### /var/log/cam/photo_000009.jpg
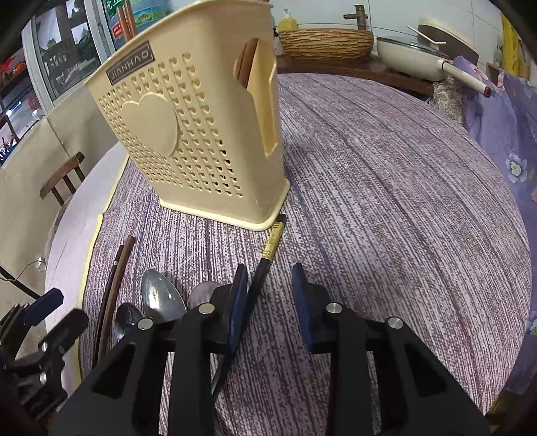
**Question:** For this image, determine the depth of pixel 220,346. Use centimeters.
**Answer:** 6.1 cm

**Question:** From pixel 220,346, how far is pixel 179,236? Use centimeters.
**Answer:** 13.0 cm

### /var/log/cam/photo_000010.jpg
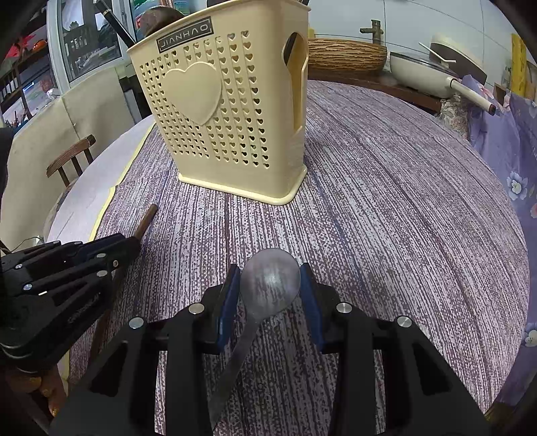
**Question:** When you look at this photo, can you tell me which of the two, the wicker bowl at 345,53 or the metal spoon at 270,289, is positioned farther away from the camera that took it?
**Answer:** The wicker bowl

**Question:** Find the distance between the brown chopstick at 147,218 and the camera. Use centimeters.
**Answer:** 17.3 cm

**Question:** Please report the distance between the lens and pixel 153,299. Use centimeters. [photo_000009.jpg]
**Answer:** 12.0 cm

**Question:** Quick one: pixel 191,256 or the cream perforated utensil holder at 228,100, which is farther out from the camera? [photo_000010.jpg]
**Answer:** Pixel 191,256

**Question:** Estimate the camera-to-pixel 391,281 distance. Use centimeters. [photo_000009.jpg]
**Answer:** 11.9 cm

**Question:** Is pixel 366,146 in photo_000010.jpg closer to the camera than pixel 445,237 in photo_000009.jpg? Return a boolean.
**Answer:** False

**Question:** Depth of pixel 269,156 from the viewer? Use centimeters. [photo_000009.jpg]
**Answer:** 13.6 cm

